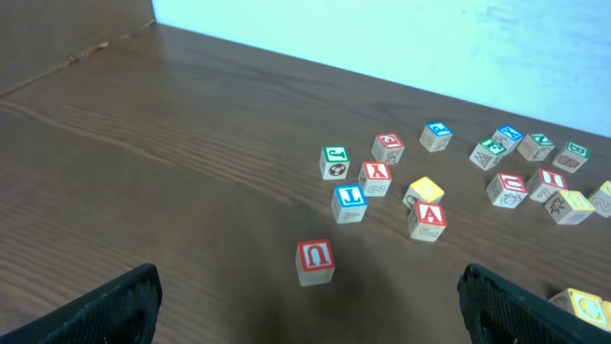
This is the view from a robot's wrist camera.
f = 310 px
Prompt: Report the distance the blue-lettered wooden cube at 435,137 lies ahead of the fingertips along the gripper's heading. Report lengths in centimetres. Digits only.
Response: 34.2

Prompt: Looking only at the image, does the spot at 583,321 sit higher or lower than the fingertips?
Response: lower

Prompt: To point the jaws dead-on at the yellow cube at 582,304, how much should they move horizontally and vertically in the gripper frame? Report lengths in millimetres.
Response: right: 250 / down: 158

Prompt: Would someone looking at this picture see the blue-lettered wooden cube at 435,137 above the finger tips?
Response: yes

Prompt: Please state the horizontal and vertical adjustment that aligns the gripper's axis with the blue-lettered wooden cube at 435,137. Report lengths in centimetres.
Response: right: 18.0 / down: 7.5

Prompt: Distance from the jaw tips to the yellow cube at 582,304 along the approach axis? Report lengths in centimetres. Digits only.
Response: 12.7

